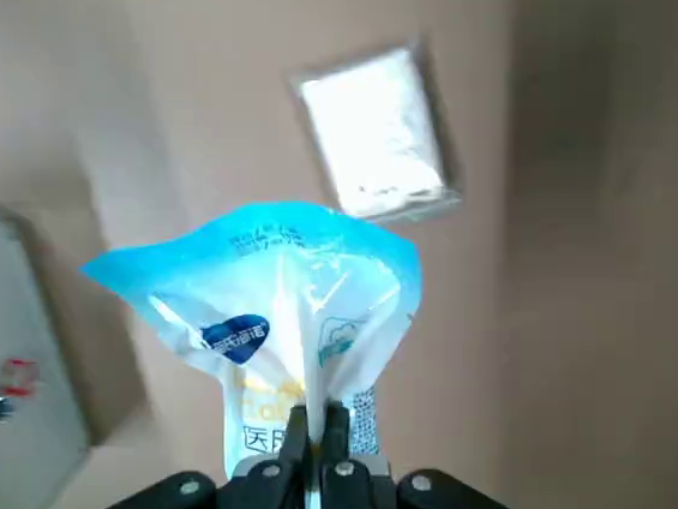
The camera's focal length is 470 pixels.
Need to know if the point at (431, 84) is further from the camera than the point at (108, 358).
No.

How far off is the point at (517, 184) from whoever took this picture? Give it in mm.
I'd say 333 millimeters.

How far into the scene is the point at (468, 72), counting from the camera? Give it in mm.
Roughly 313 millimeters from the viewpoint.

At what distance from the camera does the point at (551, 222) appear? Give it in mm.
Looks like 340 millimeters.

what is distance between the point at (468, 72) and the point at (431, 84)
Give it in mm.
Close to 26 millimeters.

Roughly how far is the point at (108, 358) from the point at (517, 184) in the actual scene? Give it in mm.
That's roughly 377 millimeters.

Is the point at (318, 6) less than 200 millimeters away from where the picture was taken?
No.

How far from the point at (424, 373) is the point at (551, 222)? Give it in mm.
That's roughly 161 millimeters.

